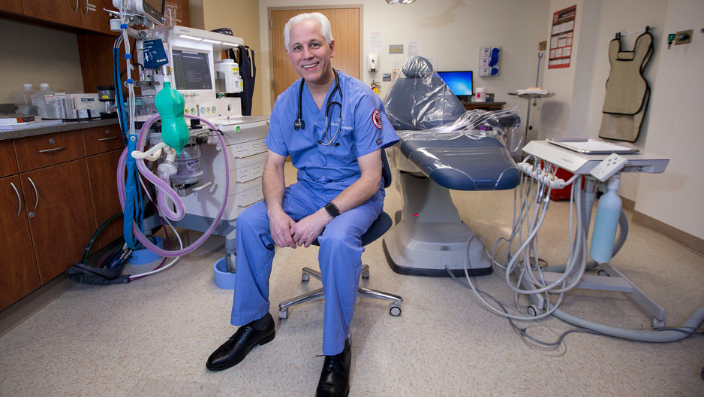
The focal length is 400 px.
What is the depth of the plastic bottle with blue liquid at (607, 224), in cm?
139.5
